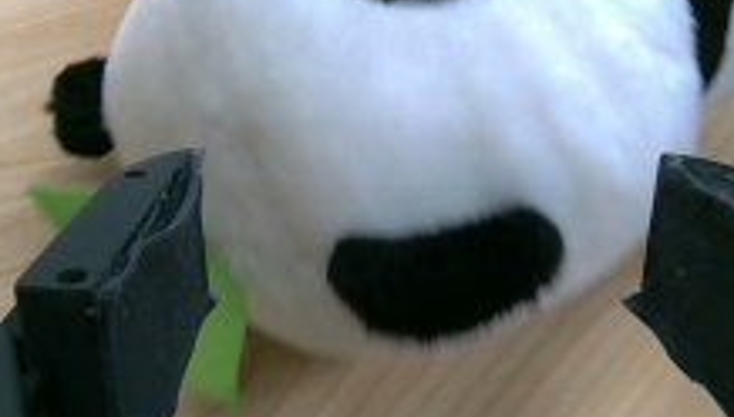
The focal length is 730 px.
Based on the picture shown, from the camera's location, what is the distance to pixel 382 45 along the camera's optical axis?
0.134 metres

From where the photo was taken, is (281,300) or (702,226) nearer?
(702,226)

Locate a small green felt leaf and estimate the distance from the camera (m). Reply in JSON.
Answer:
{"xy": [220, 337], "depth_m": 0.165}

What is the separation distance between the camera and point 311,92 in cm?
13.3

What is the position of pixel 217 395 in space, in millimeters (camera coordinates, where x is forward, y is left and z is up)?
(169, 35, -43)

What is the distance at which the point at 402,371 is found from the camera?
0.200 metres

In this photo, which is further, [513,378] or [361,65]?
[513,378]

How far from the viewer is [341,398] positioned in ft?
0.616

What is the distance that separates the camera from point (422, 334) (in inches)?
5.69

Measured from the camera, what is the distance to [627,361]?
23.0cm

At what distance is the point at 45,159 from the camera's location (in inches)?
8.09

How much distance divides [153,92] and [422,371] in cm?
10.5

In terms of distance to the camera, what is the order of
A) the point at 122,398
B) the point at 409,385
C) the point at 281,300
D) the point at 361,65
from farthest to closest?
the point at 409,385 → the point at 281,300 → the point at 361,65 → the point at 122,398

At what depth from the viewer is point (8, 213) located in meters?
0.190

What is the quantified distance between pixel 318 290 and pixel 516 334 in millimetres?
95

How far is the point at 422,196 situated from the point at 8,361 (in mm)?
84

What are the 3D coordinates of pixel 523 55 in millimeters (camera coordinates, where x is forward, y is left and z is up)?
(137, -29, 29)

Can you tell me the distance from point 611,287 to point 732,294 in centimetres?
17.2
